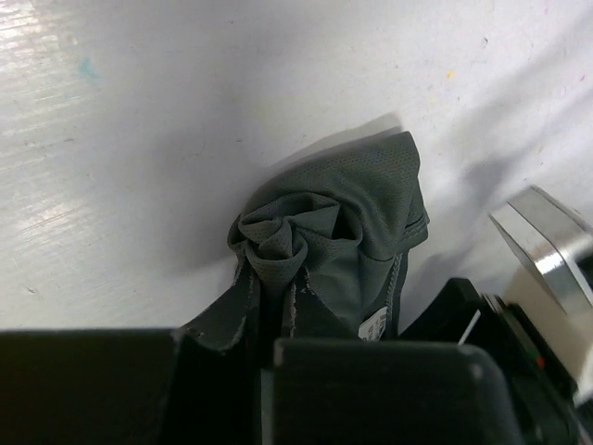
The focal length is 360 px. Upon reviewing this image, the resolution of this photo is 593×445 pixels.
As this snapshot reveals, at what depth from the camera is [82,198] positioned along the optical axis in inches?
4.90

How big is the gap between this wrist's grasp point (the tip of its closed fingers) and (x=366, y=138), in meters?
0.068

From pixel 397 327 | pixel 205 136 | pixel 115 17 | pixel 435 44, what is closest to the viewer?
pixel 115 17

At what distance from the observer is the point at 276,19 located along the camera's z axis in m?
0.123

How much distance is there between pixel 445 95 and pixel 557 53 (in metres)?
0.072

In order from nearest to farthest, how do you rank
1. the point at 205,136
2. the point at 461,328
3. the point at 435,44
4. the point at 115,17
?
1. the point at 115,17
2. the point at 205,136
3. the point at 435,44
4. the point at 461,328

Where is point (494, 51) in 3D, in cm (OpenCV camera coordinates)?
(9.3, -8.1, 16.7)

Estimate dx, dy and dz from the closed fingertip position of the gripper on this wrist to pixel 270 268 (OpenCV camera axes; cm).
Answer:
(-0.3, -0.2, -2.2)

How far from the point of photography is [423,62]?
0.154m

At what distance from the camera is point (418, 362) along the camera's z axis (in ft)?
0.105

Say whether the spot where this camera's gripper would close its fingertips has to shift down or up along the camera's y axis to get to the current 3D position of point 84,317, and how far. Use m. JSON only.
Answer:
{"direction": "down", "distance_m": 0.020}

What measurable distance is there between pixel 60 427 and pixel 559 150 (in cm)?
27.1

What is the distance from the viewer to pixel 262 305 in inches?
3.86

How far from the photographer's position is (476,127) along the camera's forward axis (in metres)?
0.184

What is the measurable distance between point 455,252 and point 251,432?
18.6 cm

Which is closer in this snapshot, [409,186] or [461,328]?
[409,186]

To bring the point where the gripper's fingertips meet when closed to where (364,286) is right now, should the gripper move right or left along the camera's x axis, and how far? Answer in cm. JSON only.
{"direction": "right", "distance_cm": 4.1}

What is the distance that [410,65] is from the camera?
15.2cm

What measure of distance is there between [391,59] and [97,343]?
150 mm

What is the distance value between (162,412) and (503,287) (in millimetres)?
291

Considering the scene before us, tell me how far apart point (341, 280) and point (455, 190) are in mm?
84

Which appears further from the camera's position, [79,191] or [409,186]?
[409,186]

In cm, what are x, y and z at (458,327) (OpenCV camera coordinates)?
(8.7, 5.5, 19.1)

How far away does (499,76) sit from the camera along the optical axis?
17.5cm

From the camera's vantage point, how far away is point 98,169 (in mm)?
122

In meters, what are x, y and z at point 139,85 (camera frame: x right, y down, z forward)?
(-0.050, -0.045, 0.116)

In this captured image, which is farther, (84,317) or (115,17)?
(84,317)
